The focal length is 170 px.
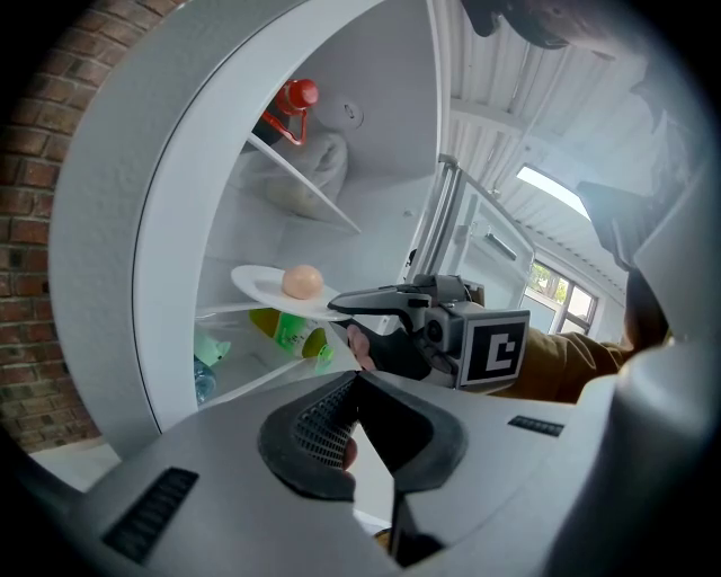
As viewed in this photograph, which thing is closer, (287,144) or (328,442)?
(328,442)

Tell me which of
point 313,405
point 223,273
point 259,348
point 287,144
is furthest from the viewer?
point 259,348

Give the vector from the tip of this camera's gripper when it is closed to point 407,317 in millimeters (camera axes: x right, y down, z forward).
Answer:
(42, -24, 62)

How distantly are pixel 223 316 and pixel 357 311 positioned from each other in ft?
1.577

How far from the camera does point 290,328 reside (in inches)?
16.39

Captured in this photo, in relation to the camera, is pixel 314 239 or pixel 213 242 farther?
pixel 314 239

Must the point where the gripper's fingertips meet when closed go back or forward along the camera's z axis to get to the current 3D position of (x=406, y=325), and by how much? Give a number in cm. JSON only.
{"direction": "forward", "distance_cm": 6.5}

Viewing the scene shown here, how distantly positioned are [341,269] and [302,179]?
0.943 ft

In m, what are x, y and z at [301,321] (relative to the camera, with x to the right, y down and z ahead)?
(-0.144, 0.082, 0.411)

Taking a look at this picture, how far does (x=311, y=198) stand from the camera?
385 mm

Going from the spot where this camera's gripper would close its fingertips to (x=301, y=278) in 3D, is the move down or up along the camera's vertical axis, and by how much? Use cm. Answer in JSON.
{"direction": "up", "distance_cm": 6.4}

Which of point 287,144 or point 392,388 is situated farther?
point 287,144

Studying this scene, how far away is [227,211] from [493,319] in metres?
0.554

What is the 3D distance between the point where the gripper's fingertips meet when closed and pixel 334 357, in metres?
0.414

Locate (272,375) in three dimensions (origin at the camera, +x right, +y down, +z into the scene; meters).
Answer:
(-0.186, 0.187, 0.320)

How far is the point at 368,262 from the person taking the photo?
0.455m

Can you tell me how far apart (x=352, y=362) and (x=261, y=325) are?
11.45 inches

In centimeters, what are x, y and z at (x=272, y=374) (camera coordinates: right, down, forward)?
(-18.7, 18.6, 32.3)

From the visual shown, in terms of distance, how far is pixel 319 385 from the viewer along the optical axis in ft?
0.282

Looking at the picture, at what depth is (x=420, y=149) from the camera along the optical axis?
0.316 metres

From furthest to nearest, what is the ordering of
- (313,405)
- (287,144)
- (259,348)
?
(259,348) → (287,144) → (313,405)

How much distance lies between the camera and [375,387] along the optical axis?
0.278 feet

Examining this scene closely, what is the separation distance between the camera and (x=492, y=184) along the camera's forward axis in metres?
1.793

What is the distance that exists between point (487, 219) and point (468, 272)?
0.175 metres

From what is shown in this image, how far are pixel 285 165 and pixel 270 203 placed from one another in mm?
335

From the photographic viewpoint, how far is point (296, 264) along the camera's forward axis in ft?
1.757

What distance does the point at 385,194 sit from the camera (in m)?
0.438
